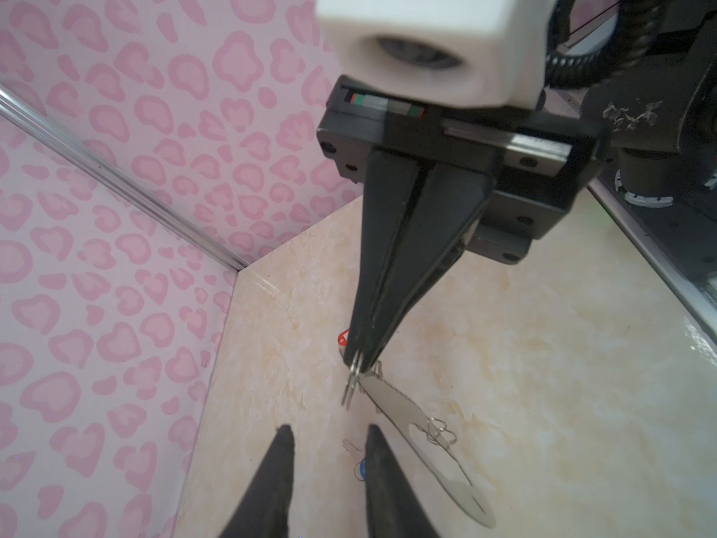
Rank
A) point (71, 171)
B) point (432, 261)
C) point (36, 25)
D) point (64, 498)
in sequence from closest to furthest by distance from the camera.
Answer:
1. point (432, 261)
2. point (64, 498)
3. point (36, 25)
4. point (71, 171)

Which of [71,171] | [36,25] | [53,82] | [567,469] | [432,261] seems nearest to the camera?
[432,261]

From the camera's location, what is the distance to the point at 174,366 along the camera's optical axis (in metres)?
0.600

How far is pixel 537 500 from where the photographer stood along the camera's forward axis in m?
0.270

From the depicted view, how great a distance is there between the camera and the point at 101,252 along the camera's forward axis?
0.554m

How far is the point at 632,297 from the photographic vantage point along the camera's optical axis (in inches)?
12.08

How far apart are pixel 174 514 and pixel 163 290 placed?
404mm

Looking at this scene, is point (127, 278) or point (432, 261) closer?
point (432, 261)

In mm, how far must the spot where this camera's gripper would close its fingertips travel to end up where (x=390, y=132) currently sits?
105

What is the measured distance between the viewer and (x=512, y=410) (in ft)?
1.020

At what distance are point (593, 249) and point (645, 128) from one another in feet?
0.408

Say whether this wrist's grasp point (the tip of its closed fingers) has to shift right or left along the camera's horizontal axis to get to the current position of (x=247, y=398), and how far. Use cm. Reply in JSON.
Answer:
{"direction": "left", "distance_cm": 19.4}

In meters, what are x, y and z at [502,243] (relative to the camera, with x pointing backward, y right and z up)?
(-0.148, 0.065, 0.011)

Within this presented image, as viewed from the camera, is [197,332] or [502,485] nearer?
[502,485]

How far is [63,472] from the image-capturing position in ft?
1.328

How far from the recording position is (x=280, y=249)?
73.3 centimetres

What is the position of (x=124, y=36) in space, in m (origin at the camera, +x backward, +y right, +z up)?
(-0.459, -0.391, 0.362)

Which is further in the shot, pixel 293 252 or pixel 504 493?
pixel 293 252

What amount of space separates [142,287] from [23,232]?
0.674 ft

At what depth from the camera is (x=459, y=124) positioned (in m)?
0.113

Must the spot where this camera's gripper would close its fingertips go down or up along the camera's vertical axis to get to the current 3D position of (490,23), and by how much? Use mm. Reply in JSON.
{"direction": "up", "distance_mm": 87}

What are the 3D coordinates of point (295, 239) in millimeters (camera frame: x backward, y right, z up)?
(-713, -156, 66)

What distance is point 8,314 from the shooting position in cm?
40.9

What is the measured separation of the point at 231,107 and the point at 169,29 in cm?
13.8

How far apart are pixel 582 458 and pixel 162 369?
2.172 ft

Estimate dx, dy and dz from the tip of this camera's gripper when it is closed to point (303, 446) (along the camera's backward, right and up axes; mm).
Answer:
(-323, -68, -182)

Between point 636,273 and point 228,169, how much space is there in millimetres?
677
